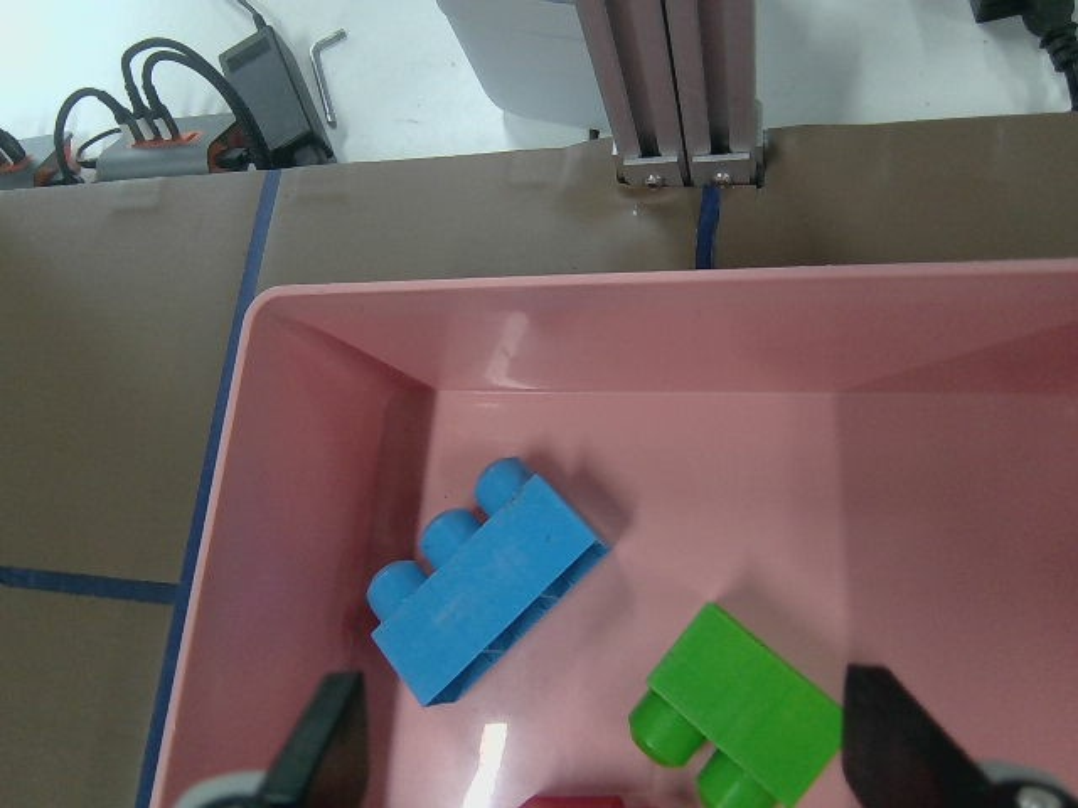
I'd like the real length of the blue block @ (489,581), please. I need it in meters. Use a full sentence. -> Lengthwise, the blue block @ (489,581) comes in at around 0.095 meters.
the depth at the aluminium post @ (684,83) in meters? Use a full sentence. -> In this image, the depth of the aluminium post @ (684,83) is roughly 0.307 meters.
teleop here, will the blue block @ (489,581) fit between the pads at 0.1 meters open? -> yes
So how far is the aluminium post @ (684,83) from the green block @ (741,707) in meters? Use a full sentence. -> The aluminium post @ (684,83) and the green block @ (741,707) sit about 0.235 meters from each other.
